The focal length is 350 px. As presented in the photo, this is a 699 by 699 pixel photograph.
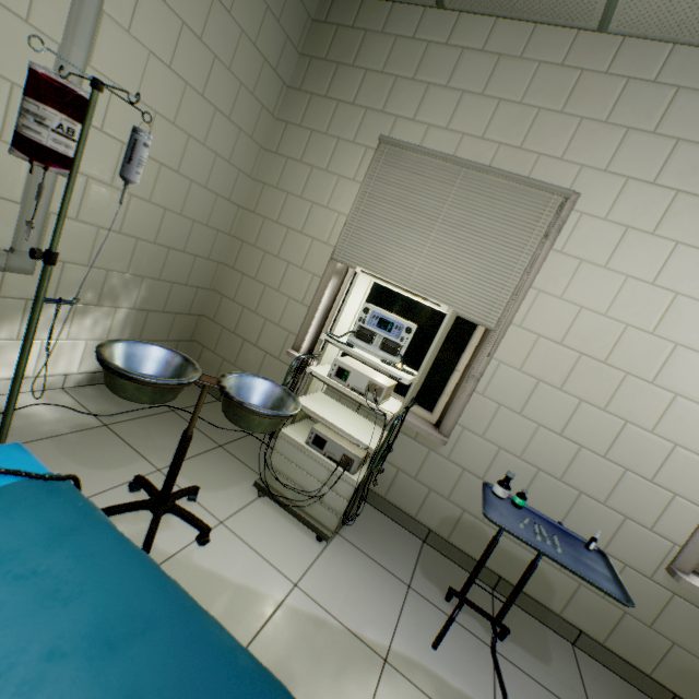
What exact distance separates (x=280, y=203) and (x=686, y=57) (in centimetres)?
260

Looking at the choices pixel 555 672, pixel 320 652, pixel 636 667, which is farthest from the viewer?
pixel 636 667

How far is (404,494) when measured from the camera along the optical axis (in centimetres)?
251

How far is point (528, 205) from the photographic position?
84.5 inches

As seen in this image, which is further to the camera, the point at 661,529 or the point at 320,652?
the point at 661,529

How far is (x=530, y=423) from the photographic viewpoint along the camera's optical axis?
2.21 metres

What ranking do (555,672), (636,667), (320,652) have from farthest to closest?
1. (636,667)
2. (555,672)
3. (320,652)

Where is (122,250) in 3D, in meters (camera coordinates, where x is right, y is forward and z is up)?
(-1.47, 2.27, 0.64)

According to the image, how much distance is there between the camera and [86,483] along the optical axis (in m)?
1.73

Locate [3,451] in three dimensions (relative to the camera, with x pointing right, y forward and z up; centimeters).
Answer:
(-64, 65, -19)

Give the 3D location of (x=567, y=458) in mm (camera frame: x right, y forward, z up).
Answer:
(1330, 2133, -663)

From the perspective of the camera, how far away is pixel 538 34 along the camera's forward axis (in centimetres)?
214

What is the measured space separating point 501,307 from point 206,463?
2.13m

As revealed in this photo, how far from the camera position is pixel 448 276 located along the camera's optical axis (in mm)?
2328

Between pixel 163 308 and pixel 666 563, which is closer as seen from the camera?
pixel 666 563

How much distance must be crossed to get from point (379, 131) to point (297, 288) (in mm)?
1288

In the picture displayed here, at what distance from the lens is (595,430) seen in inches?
81.8

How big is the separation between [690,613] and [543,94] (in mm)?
3108

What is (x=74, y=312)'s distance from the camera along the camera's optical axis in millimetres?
2191

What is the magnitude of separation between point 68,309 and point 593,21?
11.5 feet

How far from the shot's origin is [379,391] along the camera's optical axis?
189 centimetres

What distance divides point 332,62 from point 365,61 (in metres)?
0.27

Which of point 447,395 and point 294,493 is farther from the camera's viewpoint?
point 447,395
